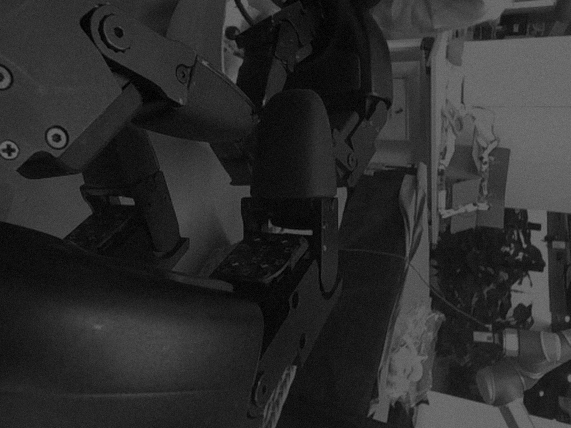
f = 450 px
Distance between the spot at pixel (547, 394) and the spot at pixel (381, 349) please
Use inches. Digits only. 189.5
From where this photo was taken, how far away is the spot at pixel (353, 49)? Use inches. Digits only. 11.0
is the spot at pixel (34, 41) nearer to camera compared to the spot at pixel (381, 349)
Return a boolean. true
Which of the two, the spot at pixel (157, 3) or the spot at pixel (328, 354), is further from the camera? spot at pixel (328, 354)
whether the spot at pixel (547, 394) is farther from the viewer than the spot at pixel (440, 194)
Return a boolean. true
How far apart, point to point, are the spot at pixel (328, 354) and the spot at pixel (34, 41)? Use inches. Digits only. 41.0
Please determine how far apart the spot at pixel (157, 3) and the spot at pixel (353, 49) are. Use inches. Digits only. 8.7
